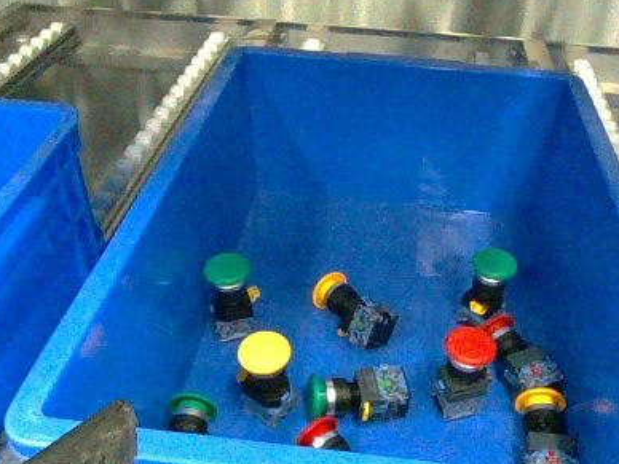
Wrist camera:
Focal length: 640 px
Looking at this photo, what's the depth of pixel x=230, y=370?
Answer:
53.6 centimeters.
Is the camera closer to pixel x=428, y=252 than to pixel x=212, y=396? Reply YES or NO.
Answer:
NO.
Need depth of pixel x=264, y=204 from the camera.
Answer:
75.7 centimeters.
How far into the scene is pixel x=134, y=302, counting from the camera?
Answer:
41.1 centimeters.
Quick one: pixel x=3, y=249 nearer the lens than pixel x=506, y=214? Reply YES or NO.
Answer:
YES.
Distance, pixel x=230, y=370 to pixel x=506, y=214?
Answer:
37.8 centimeters.
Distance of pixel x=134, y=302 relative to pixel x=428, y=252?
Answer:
36.0 centimeters.
